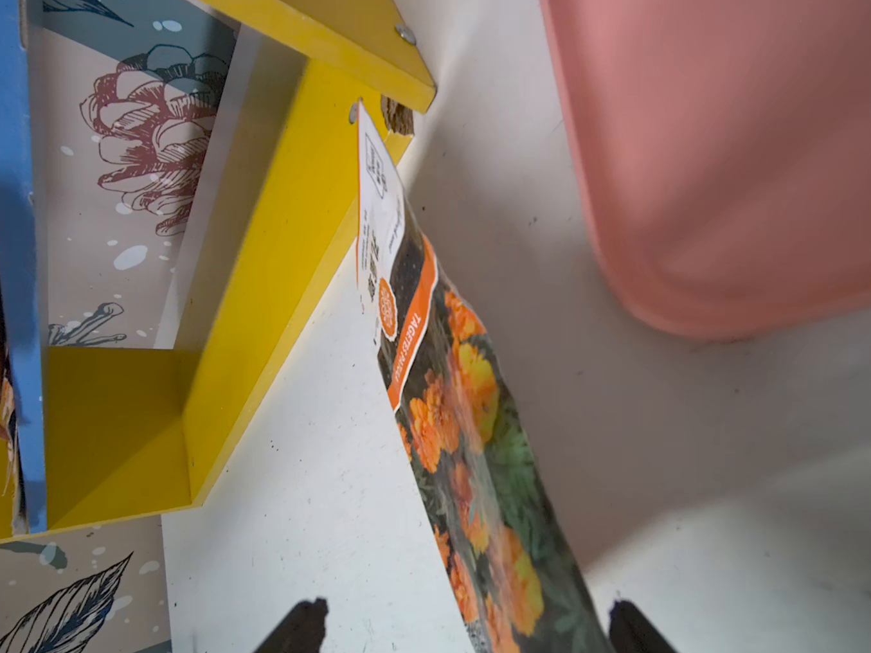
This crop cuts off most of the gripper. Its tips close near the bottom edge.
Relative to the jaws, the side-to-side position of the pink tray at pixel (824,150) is 3in right.
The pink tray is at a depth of 4in.
